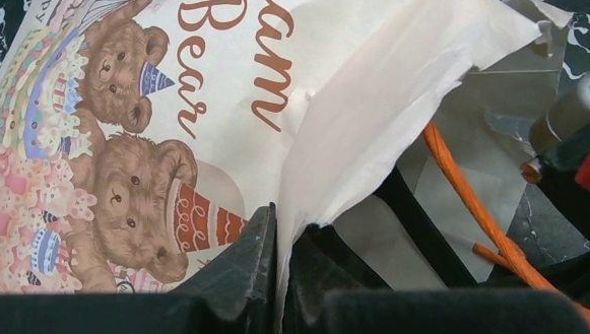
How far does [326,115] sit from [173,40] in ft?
0.264

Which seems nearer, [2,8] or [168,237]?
[168,237]

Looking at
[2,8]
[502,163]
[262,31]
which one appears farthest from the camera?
[2,8]

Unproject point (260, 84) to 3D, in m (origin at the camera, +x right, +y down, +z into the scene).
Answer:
(-0.012, -0.029, 0.155)

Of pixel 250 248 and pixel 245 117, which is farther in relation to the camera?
pixel 245 117

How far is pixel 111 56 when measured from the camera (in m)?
0.196

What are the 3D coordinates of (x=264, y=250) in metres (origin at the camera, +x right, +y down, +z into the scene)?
(-0.007, 0.019, 0.101)

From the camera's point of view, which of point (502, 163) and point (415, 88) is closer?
point (415, 88)

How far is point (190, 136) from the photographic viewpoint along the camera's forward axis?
0.166 metres

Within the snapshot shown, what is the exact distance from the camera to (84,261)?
19.2cm

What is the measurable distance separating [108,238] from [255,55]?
10.2 cm

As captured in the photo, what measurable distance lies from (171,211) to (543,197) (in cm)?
20.1

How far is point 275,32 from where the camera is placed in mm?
154

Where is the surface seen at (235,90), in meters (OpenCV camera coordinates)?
(-0.022, -0.028, 0.159)

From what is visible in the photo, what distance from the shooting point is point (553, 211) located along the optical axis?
0.797 ft

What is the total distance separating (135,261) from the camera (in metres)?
0.181

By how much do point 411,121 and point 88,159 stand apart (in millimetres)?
148

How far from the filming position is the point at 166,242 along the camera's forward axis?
0.570ft

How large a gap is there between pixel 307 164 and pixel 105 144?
105mm

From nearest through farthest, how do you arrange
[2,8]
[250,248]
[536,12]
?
[250,248] < [536,12] < [2,8]

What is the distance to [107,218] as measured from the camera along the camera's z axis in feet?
0.614

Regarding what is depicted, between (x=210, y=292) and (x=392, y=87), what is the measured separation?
7.4 cm

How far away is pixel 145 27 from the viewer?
0.189 m
